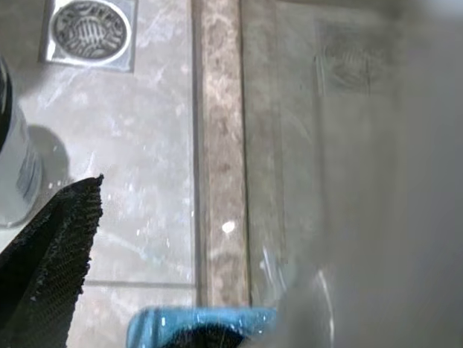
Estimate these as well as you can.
[request] Would panning the wrist camera slightly left bring the round floor drain nearer the image centre?
[reply] yes
[request] If the camera pans steadily, which direction, right or left, keeps the blue holder at pixel <158, 323> in view the longest?
[reply] left
